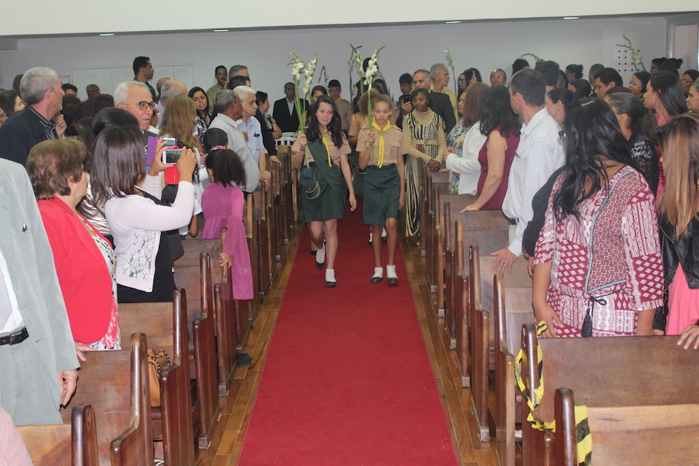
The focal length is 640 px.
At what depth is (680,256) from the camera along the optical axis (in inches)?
91.4

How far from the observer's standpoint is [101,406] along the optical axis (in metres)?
2.08

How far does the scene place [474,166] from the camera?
4.29 metres

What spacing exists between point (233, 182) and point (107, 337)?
2.01 metres

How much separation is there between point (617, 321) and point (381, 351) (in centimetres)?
208

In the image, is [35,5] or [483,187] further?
[35,5]

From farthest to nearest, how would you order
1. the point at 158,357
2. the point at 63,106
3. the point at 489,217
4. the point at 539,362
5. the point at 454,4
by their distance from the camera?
the point at 454,4 > the point at 63,106 > the point at 489,217 > the point at 158,357 > the point at 539,362

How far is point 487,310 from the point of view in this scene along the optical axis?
335 centimetres

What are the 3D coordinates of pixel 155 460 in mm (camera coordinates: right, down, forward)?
(-816, 961, 2680)

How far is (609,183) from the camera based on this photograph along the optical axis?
7.00 feet

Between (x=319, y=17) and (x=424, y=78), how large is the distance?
1518mm

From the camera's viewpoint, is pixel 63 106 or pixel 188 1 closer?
pixel 63 106

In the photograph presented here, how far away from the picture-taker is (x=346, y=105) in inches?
338

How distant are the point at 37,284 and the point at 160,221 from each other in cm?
90

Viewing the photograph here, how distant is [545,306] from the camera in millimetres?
2346

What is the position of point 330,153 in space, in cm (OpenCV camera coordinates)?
(-16, -65, 525)

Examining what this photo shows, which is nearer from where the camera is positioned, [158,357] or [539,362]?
[539,362]

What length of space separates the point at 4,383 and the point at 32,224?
43 cm

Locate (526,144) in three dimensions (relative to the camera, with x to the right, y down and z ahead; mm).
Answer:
(881, -438, 3162)

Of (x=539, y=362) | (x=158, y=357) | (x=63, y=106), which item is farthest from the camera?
(x=63, y=106)

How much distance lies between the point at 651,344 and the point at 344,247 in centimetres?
466

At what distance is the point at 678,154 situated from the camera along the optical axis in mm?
2291

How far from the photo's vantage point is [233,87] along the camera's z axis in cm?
652
